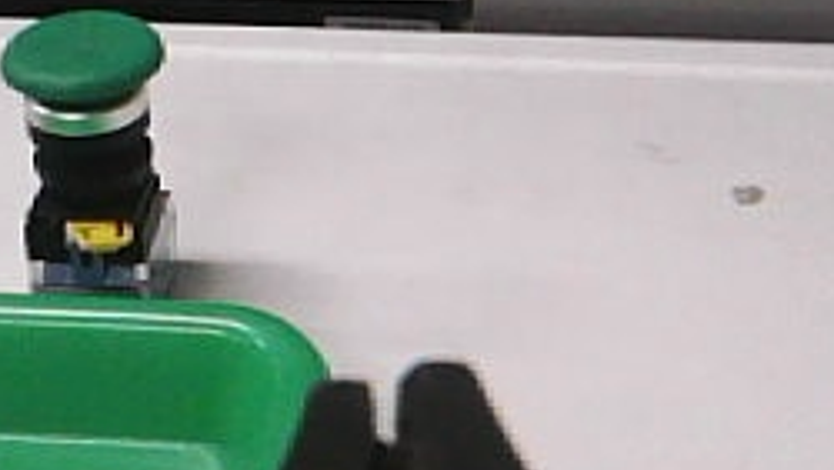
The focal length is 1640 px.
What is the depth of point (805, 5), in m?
0.543
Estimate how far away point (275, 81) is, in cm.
52.7
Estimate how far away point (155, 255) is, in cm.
40.3
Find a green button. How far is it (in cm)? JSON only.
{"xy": [88, 55], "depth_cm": 38.6}
